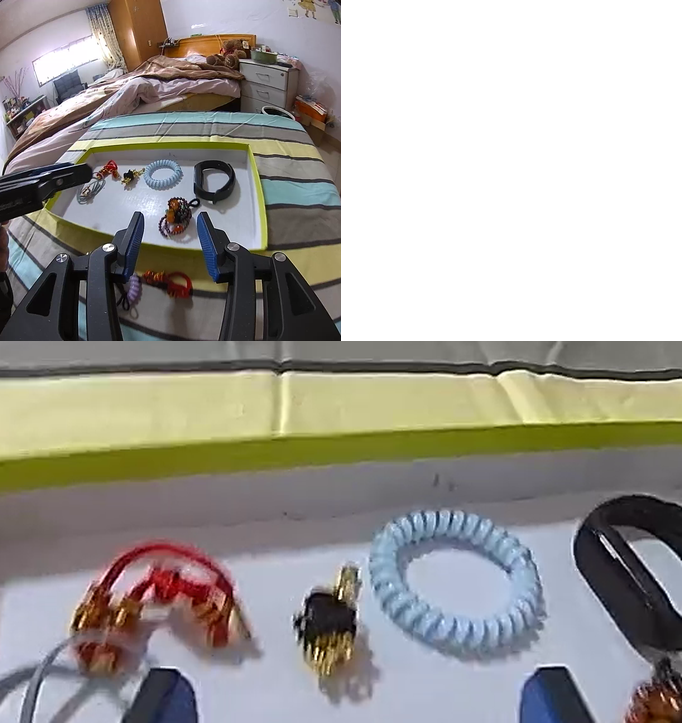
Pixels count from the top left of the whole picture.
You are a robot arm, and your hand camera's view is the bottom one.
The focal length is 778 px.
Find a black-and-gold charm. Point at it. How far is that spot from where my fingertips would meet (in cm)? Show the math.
Where the fingertips would meet: pixel (363, 687), depth ≈ 13.1 cm
Black-and-gold charm: pixel (330, 628), depth ≈ 20.6 cm
Ahead = object depth - fingertip depth = 20.6 - 13.1 = 7.5 cm
Right of the fingertips ≈ -0.9 cm
Down from the fingertips ≈ 0.3 cm
Distance = sqrt(ahead^2 + right^2 + down^2) = sqrt(7.5^2 + (-0.9)^2 + 0.3^2) = 7.6 cm
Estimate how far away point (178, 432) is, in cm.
26.8
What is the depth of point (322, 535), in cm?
24.2
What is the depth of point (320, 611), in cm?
20.7
